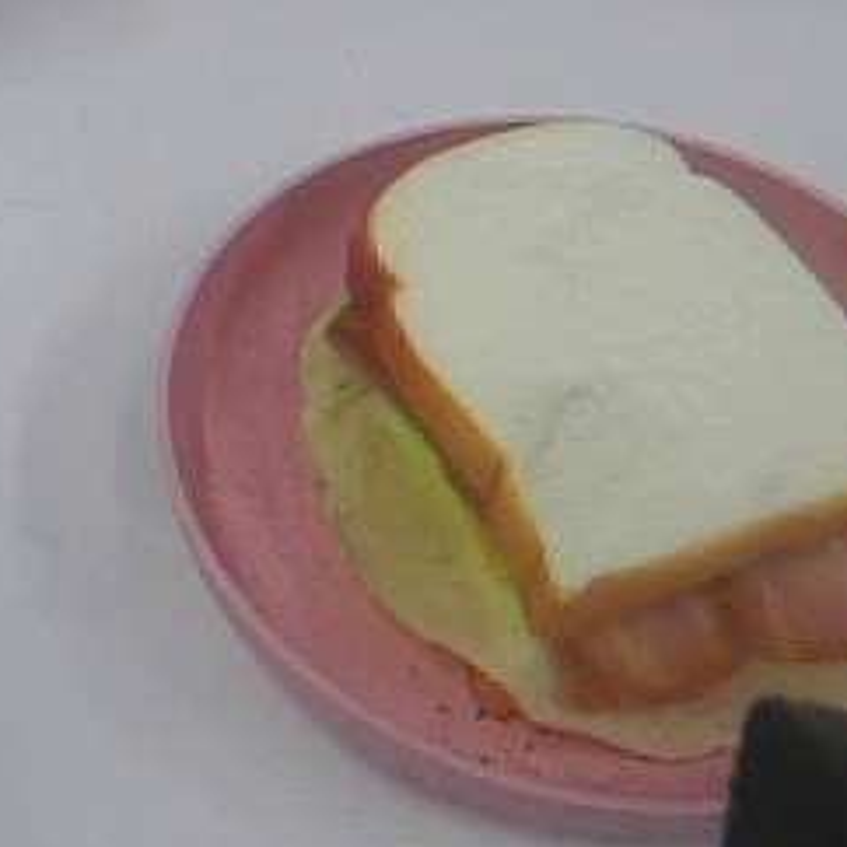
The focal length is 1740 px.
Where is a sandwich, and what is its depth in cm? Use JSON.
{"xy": [621, 460], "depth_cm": 38.4}
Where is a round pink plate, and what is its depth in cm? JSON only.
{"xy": [232, 397], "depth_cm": 44.6}
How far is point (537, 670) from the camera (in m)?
0.382
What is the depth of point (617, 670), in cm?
38.0
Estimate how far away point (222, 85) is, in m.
0.538
